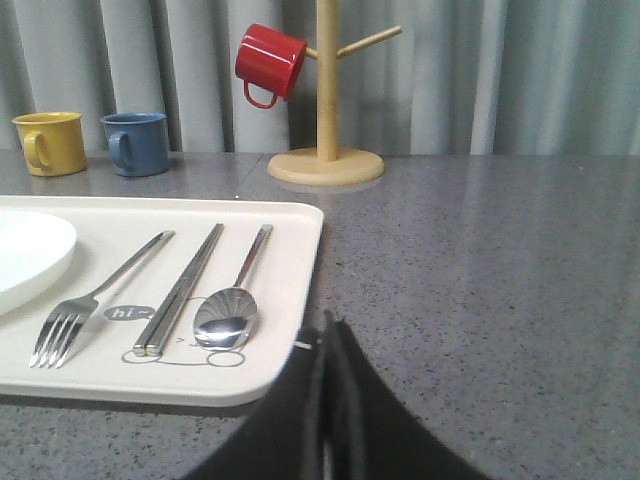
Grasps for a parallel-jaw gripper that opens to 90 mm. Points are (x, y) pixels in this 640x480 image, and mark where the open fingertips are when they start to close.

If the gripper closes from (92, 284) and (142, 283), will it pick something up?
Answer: Yes

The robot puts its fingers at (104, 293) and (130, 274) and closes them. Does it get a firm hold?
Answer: No

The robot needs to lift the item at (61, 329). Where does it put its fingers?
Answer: [[98, 282], [137, 285]]

